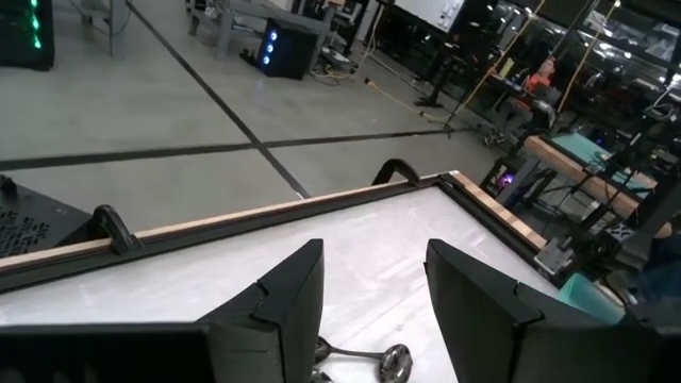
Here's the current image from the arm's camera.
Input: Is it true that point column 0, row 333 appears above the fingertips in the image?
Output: No.
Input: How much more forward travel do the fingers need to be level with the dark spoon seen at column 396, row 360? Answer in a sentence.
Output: I'd say 218 millimeters.
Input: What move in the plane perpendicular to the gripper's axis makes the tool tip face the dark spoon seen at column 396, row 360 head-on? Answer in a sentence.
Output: Correction is 51 millimeters to the right and 266 millimeters down.
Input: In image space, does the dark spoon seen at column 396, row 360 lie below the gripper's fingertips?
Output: Yes.
